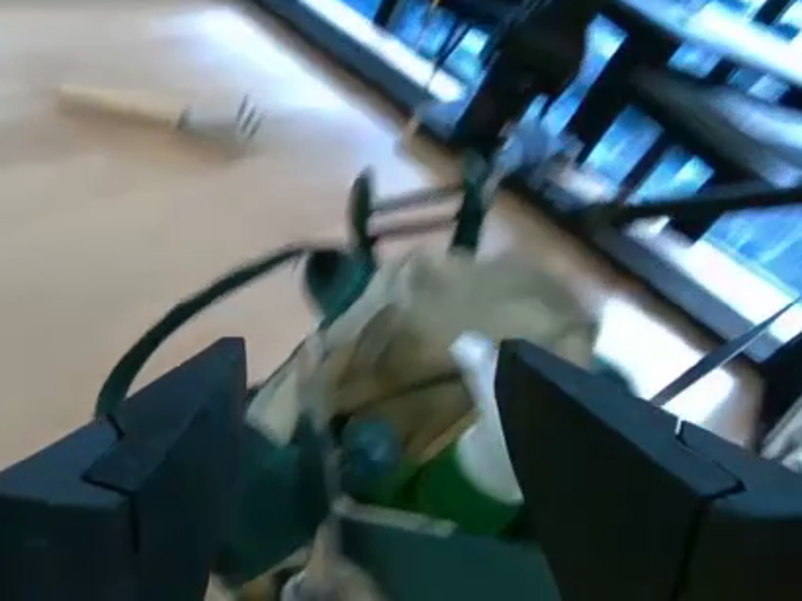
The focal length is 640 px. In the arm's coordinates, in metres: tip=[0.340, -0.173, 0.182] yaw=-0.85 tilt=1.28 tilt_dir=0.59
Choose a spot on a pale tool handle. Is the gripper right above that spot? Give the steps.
Pale tool handle: pixel (130, 104)
Where the gripper would land: below the image
Gap right in the image ~ -0.087 m
Gap up in the image ~ 0.395 m
Image right, in the arm's axes = (cos(yaw), sin(yaw)) = (cos(-0.85), sin(-0.85)) = (0.660, -0.751)
Image up, in the arm's axes = (-sin(yaw), cos(yaw)) = (0.751, 0.660)
Move = gap right * image right + gap up * image up = -0.087 * (0.660, -0.751) + 0.395 * (0.751, 0.660) = (0.239, 0.326) m
Target = tip + move = (0.340, -0.173) + (0.239, 0.326) = (0.579, 0.153) m
Distance to move = sqrt(0.239**2 + 0.326**2) = 0.404 m
Lined up (within 0.02 m)? 0.404 >= 0.02, so no
